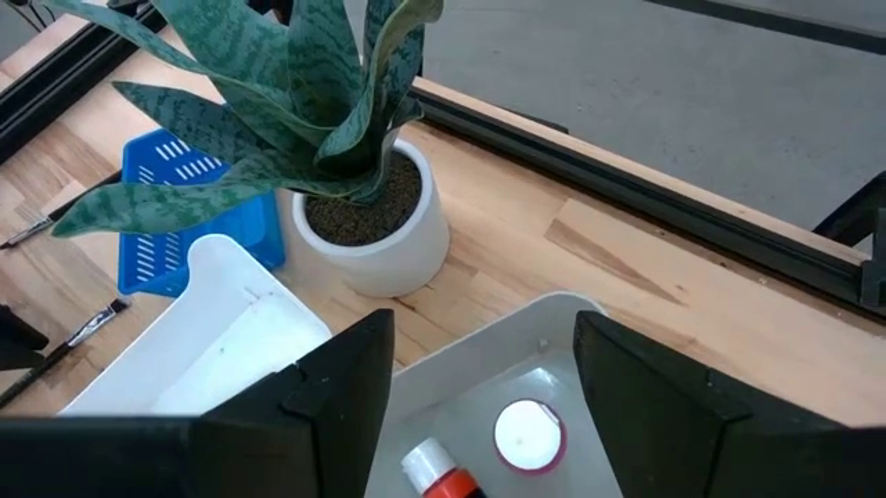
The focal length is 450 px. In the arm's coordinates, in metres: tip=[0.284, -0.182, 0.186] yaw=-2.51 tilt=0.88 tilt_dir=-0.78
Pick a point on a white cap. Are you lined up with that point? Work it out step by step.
White cap: at (528, 423)
Where the gripper would land if lowered straight down: (510, 403)
Gap right in the picture ≈ 0.007 m
Gap up in the picture ≈ -0.009 m
Picture right, in the arm's axes = (cos(yaw), sin(yaw)) = (cos(-2.51), sin(-2.51)) = (-0.807, -0.590)
Picture up, in the arm's axes = (-sin(yaw), cos(yaw)) = (0.590, -0.807)
Move = gap right × picture right + gap up × picture up = 0.007 × (-0.807, -0.590) + (-0.009) × (0.590, -0.807) = (-0.011, 0.003) m
Target = tip + move = (0.284, -0.182) + (-0.011, 0.003) = (0.273, -0.179) m
Distance to move = √((-0.011)² + 0.003²) = 0.011 m
Lined up (within 0.02 m)? 0.011 < 0.02, so yes
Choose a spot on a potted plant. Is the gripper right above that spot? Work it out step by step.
Potted plant: at (314, 111)
Where the gripper would land if lowered straight down: (510, 403)
Gap right in the picture ≈ -0.086 m
Gap up in the picture ≈ 0.136 m
Picture right, in the arm's axes = (cos(yaw), sin(yaw)) = (cos(-2.51), sin(-2.51)) = (-0.807, -0.590)
Picture up, in the arm's axes = (-sin(yaw), cos(yaw)) = (0.590, -0.807)
Move = gap right × picture right + gap up × picture up = -0.086 × (-0.807, -0.590) + 0.136 × (0.590, -0.807) = (0.150, -0.059) m
Target = tip + move = (0.284, -0.182) + (0.150, -0.059) = (0.434, -0.241) m
Distance to move = √(0.150² + (-0.059)²) = 0.161 m
Lined up (within 0.02 m)? 0.161 ≥ 0.02, so no
